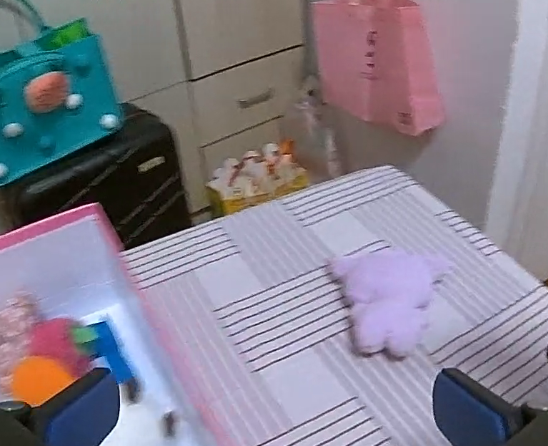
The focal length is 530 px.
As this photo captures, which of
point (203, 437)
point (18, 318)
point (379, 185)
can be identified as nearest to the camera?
point (203, 437)

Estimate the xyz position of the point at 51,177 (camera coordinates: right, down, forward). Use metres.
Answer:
(-0.412, -0.087, 0.928)

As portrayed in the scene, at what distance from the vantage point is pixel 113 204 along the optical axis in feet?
3.354

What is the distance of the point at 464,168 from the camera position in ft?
3.493

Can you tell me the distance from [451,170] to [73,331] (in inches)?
36.35

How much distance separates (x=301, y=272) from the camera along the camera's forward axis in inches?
19.55

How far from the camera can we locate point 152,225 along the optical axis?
3.622 feet

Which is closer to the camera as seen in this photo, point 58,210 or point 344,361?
point 344,361

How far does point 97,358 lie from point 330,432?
188 millimetres

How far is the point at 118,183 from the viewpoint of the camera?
1009 mm

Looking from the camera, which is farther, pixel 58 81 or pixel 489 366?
pixel 58 81

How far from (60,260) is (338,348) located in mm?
239

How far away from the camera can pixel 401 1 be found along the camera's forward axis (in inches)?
38.57

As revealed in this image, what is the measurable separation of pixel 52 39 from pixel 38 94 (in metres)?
0.186

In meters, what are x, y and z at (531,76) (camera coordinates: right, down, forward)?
(0.476, -0.276, 0.881)

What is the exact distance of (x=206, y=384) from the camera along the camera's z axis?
40.0cm

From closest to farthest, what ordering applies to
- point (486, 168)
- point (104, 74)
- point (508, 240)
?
point (104, 74), point (486, 168), point (508, 240)

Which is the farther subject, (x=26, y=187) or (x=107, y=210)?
(x=107, y=210)

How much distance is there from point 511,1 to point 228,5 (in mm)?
679

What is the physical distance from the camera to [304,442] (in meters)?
0.354

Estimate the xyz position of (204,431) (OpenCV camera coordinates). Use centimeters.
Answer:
(-3.9, 11.6, 28.2)

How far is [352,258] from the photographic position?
465mm

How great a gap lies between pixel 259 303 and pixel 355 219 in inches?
5.96
